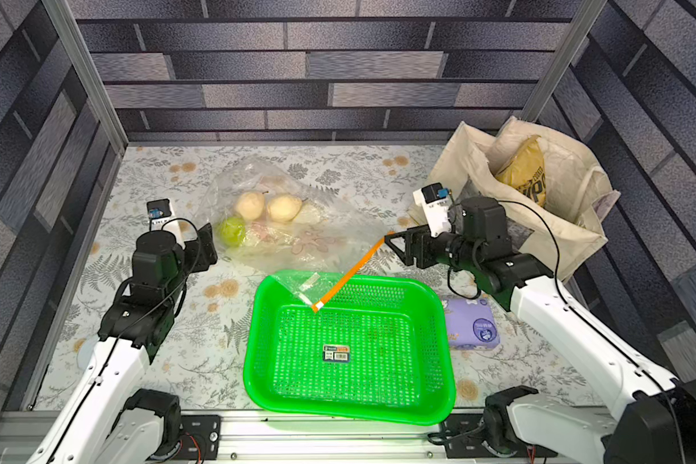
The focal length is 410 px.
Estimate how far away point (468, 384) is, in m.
0.816
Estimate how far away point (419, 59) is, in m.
1.065
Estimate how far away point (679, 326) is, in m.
0.729
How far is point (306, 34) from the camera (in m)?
1.007
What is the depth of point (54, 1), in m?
0.900
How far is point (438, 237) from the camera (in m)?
0.732
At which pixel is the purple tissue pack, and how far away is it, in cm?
(472, 322), 82.8 cm
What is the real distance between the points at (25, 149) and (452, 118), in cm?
108.4
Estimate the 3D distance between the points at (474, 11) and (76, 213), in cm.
109.7
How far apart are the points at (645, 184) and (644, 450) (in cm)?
57.9
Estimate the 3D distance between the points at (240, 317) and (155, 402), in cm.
26.5
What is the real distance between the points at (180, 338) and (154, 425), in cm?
25.5
